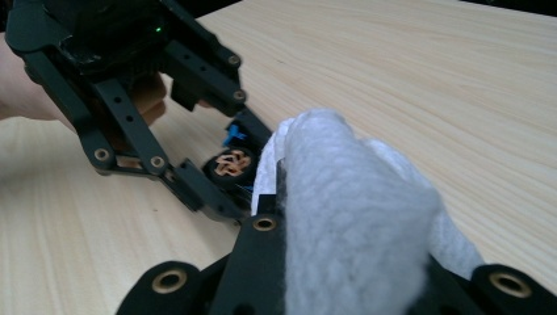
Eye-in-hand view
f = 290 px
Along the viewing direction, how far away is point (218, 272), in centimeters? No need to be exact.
That's 7 centimeters.

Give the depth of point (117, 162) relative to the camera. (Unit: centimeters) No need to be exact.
Roughly 13 centimeters.

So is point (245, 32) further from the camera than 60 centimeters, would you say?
no

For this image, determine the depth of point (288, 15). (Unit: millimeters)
415 millimeters or so.

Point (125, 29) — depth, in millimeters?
Its depth is about 133 millimeters.

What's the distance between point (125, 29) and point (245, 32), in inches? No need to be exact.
About 11 inches apart.

